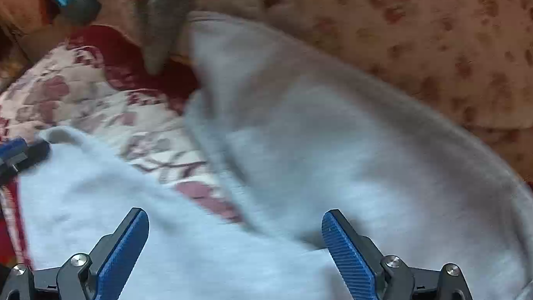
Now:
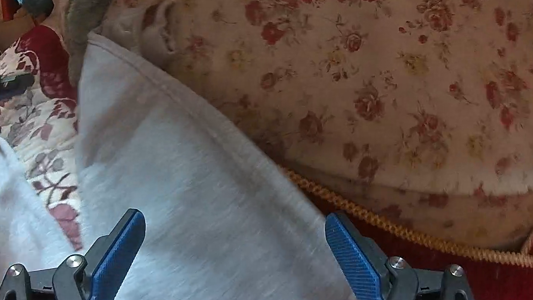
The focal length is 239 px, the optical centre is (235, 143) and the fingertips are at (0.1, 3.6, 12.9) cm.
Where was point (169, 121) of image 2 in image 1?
[321, 83]
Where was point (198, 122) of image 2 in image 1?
[349, 83]
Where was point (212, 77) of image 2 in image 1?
[345, 50]
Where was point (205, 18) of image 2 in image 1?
[329, 2]
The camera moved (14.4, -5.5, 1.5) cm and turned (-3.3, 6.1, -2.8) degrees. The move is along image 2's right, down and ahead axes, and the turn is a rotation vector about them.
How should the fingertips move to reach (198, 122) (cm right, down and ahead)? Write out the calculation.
Same point in image 1: (349, 83)
Lens distortion: too large to triangulate
Estimated depth ≈ 23.6 cm
Right of the camera = (x - centre x) · depth / focal length = (198 - 235) · 23.6 / 239 = -3.7 cm
Down from the camera = (y - centre y) · depth / focal length = (122 - 143) · 23.6 / 239 = -2.1 cm
Offset = (right, down, depth) - fingertips = (-3.7, -2.1, 23.6) - (0.1, 3.6, 12.9) = (-3.8, -5.7, 10.7) cm
Would the fingertips close on that exact spot? no
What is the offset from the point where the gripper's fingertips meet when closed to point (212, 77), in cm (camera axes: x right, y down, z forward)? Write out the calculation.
Same point in image 1: (345, 50)
Lens distortion: too large to triangulate
Estimated depth ≈ 26.4 cm
Right of the camera ≈ -2.7 cm
Down from the camera ≈ -7.6 cm
Offset = (right, down, depth) - fingertips = (-2.7, -7.6, 26.4) - (0.1, 3.6, 12.9) = (-2.8, -11.2, 13.5) cm
Would the fingertips close on that exact spot? no
